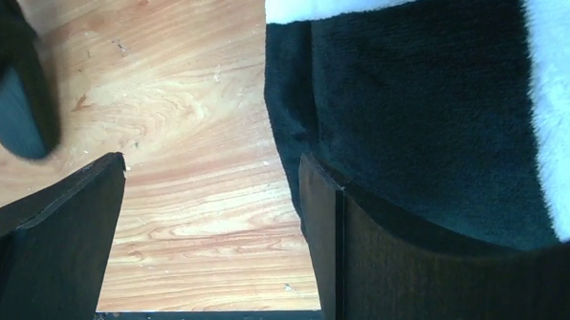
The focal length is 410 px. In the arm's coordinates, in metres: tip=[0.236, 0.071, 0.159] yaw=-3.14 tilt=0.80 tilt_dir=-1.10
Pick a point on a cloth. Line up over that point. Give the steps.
Cloth: at (451, 0)
Going straight down, the gripper lands at: (282, 122)
Error right in the picture ≈ 0.073 m
Error up in the picture ≈ 0.055 m
Picture right, in the arm's axes = (cos(yaw), sin(yaw)) = (cos(-3.14), sin(-3.14)) = (-1.000, -0.002)
Picture up, in the arm's axes = (-sin(yaw), cos(yaw)) = (0.002, -1.000)
Move = error right × picture right + error up × picture up = 0.073 × (-1.000, -0.002) + 0.055 × (0.002, -1.000) = (-0.073, -0.055) m
Target = tip + move = (0.236, 0.071) + (-0.073, -0.055) = (0.163, 0.016) m
Distance to move = √((-0.073)² + (-0.055)²) = 0.091 m
Lined up already (within 0.02 m)? 0.091 ≥ 0.02, so no
